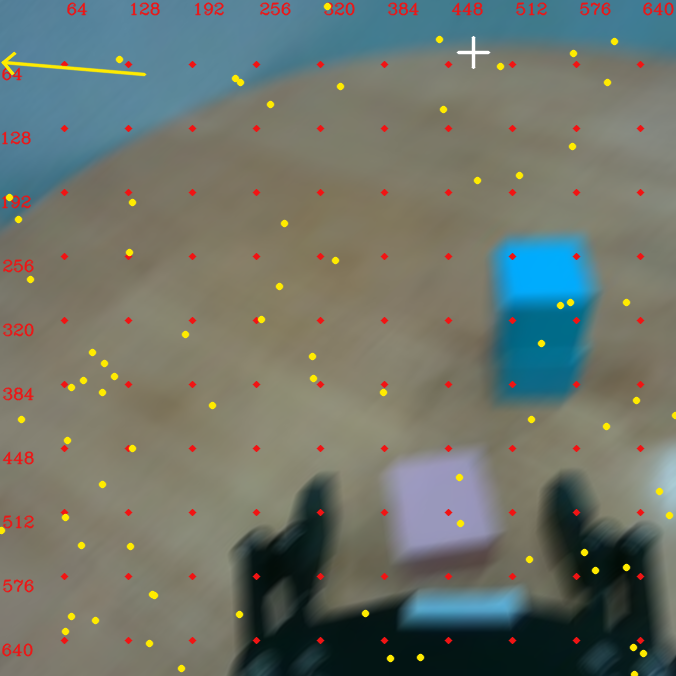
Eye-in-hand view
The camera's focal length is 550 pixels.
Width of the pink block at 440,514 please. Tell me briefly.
About 0.029 m, judging by the image.
